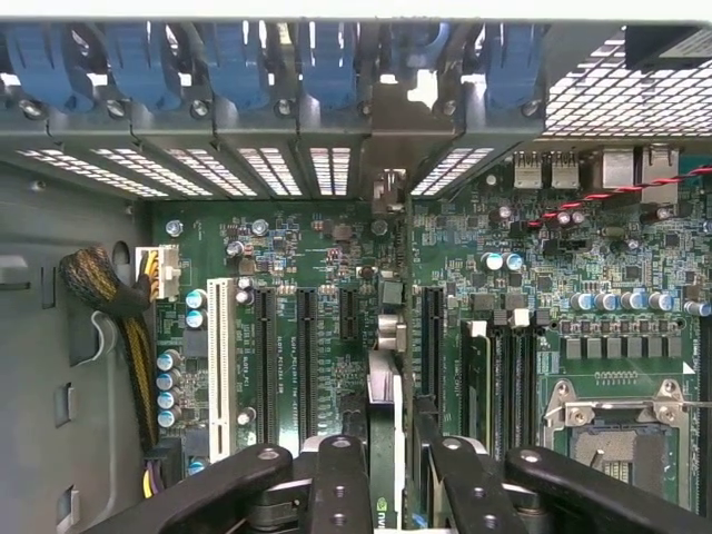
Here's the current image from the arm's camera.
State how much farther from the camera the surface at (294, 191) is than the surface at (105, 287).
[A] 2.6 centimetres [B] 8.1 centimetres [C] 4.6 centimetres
[C]
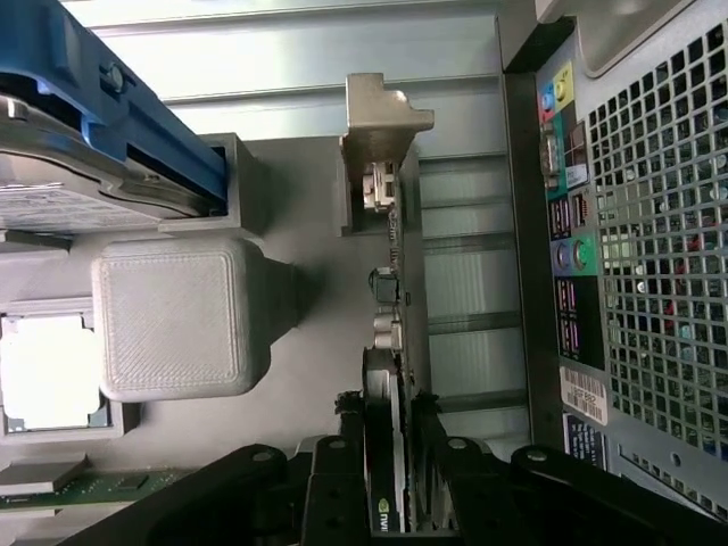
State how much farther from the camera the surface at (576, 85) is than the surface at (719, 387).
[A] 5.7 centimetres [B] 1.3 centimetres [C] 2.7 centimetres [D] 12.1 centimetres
[A]
